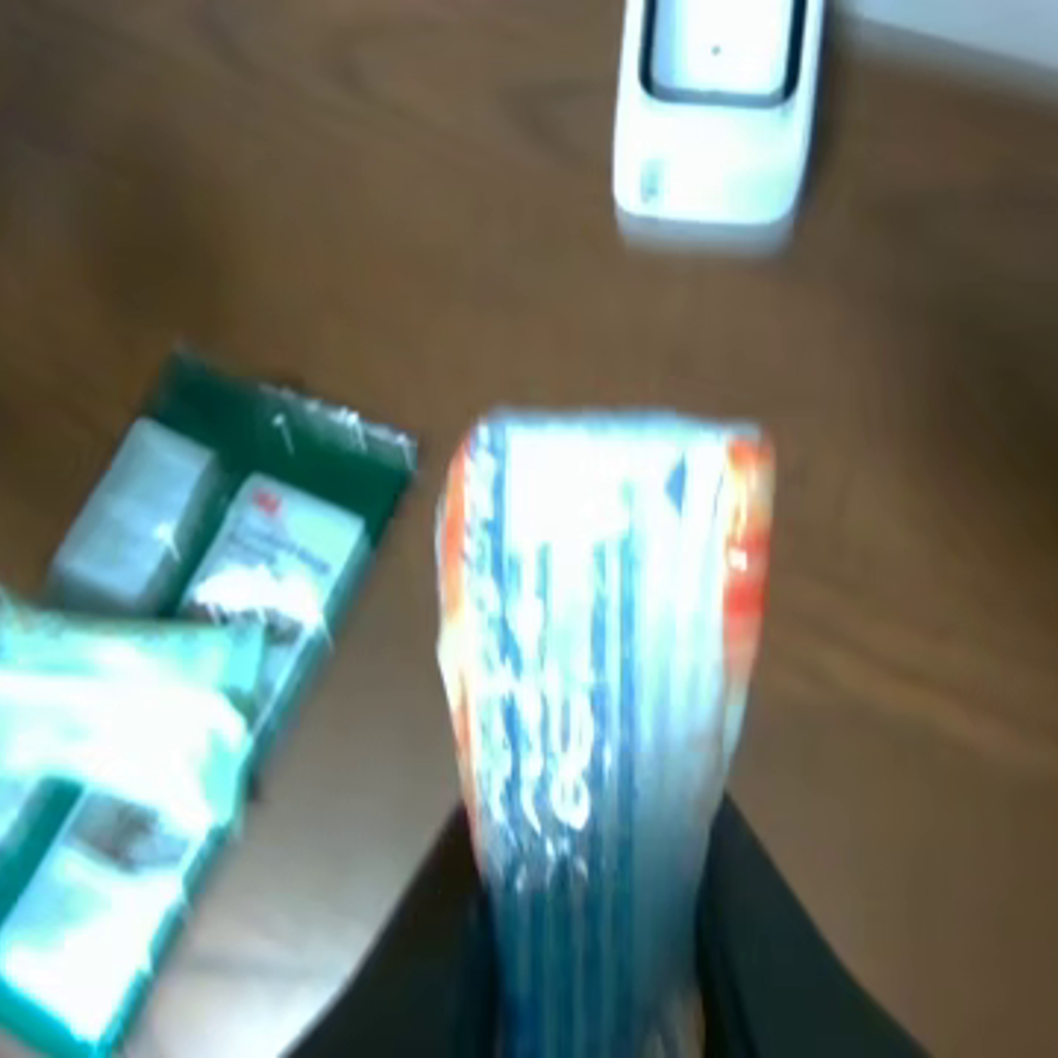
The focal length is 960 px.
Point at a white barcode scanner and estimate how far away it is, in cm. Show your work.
Pixel: (715, 107)
Opposite edges: (619, 112), (809, 128)
Span in the image = √((809 − 619)² + (128 − 112)²) = 191 px
Actual span ≈ 8.6 cm
Distance from the camera = focal length × actual span / span in the image = 960 × 8.6 / 191 = 43.2 cm
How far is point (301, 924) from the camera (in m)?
0.414
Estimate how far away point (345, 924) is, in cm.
41.3
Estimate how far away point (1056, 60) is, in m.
0.491
